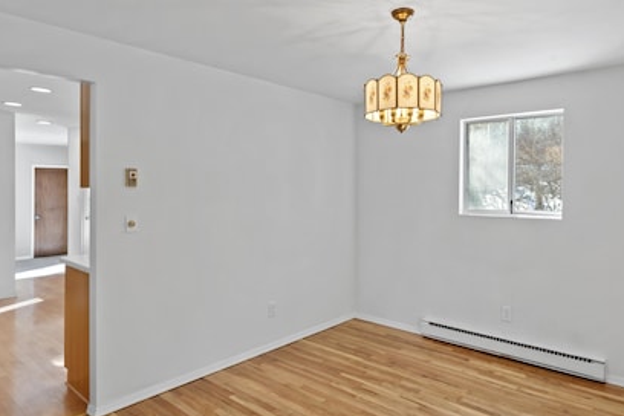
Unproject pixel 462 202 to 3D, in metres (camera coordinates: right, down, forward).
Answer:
(1.46, -0.06, 3.97)

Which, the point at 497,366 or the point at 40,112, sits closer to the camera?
the point at 497,366

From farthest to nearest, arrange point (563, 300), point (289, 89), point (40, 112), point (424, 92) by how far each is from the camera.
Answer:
point (40, 112) → point (289, 89) → point (563, 300) → point (424, 92)

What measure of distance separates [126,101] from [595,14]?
2.91 meters

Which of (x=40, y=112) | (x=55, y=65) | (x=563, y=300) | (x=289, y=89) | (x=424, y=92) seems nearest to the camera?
(x=424, y=92)

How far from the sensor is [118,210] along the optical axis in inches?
117

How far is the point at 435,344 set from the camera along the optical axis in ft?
13.1

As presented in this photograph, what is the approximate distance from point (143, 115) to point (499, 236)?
3047 mm

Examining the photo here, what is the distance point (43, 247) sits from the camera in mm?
9184

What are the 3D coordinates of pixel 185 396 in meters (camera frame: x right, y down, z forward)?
(-0.86, 1.31, 3.17)

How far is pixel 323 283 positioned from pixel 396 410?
178 cm

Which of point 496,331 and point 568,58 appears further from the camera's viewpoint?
point 496,331

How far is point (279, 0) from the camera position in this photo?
2091mm

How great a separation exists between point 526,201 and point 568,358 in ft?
4.24

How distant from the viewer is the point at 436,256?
163 inches

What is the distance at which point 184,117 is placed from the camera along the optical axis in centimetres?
326

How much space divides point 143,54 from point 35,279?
5525 millimetres

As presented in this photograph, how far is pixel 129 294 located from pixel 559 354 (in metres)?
3.28

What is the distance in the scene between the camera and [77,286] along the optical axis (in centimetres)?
323

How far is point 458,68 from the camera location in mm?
3142

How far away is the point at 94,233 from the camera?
290cm

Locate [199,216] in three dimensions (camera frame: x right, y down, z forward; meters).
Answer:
(-0.86, 0.05, 3.41)

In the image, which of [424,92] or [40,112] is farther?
[40,112]
